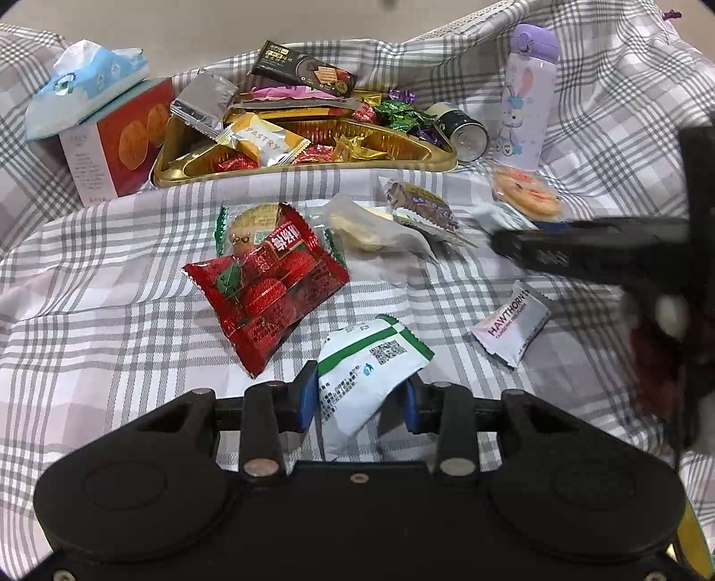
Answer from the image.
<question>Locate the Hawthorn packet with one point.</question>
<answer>513,323</answer>
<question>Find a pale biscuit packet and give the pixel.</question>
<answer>370,223</answer>
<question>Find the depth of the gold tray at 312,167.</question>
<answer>The depth is 10 inches.</answer>
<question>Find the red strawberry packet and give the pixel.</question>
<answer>267,281</answer>
